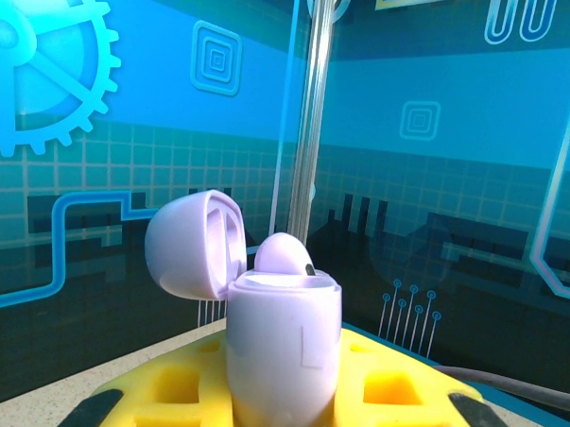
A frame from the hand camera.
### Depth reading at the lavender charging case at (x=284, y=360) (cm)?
5.7 centimeters.

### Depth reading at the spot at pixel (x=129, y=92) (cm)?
56.5 centimeters.

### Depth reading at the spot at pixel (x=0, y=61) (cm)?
43.8 centimeters.

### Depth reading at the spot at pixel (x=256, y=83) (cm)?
75.8 centimeters.

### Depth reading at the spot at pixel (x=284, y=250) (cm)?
8.2 centimeters.

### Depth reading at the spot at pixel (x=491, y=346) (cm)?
68.4 centimeters.

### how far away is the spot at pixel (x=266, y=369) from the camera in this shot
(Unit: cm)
5.8 centimeters.

